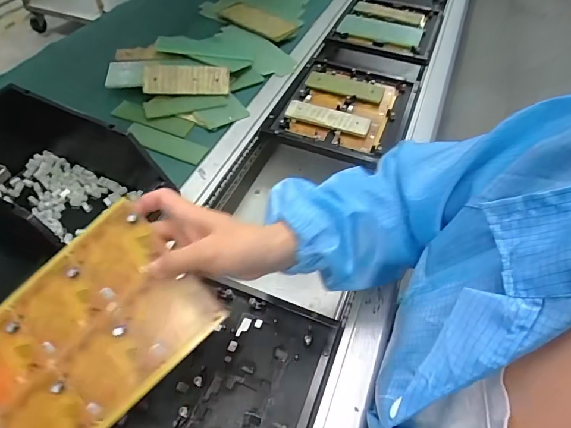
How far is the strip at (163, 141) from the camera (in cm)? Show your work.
Edges: (127, 130), (203, 157)
True size ≈ 13.2 cm
Size in pixels = √((203 − 127)² + (157 − 130)²) = 81 px
Focal length ≈ 380 px
Depth = focal length × true size / size in pixels = 380 × 13.2 / 81 = 61.9 cm
